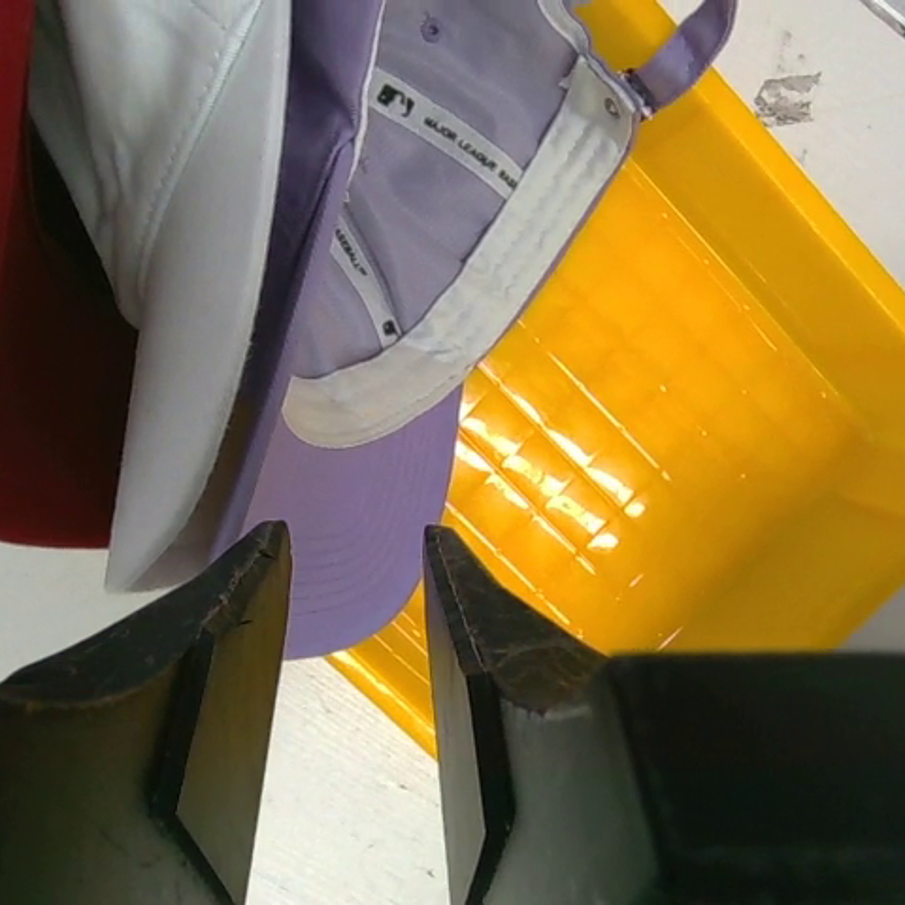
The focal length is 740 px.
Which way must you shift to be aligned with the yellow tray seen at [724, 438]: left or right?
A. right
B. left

A

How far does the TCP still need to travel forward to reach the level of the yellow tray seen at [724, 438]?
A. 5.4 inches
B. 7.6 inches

A

